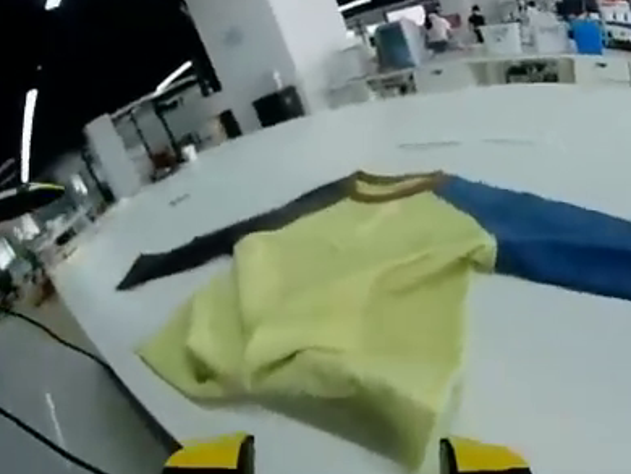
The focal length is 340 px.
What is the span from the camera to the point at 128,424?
0.844 feet

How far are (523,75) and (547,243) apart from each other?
4873mm

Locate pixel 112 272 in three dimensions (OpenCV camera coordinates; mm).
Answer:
(-463, 63, 680)

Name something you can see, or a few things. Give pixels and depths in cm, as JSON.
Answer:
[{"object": "white counter", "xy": [612, 368], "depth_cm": 13.4}]

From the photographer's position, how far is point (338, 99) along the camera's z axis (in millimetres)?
3132

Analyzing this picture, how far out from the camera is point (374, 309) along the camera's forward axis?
258 mm

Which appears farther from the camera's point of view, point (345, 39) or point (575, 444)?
point (345, 39)

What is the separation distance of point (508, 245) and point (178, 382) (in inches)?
12.27

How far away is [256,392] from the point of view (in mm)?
224

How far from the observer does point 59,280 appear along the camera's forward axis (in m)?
0.950

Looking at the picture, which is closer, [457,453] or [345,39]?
[457,453]

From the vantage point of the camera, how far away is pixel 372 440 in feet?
0.545

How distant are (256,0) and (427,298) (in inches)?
127.52

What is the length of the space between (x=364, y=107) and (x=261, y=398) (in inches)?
41.93

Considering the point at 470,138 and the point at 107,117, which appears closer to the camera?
the point at 470,138

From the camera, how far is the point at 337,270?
12.83 inches

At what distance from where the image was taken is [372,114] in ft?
3.193

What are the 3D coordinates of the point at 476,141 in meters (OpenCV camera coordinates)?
(0.261, -0.168, 0.513)
